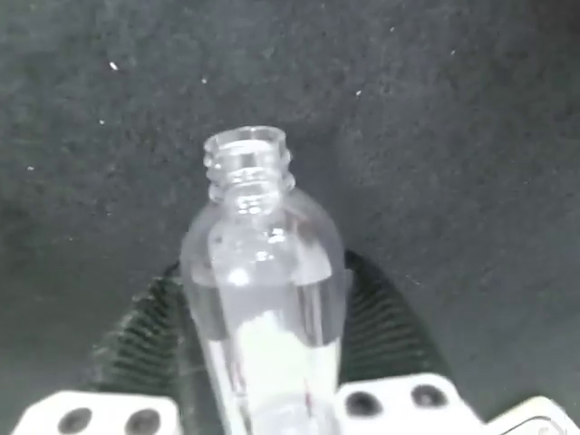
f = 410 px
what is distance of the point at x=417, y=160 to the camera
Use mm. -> approx. 127mm
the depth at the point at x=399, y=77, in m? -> approx. 0.116m
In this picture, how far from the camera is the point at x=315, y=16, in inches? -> approx. 4.3in
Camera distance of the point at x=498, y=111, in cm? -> approx. 12.4cm
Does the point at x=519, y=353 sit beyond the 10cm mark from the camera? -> yes
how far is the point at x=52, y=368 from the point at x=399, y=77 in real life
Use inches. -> approx. 6.2in
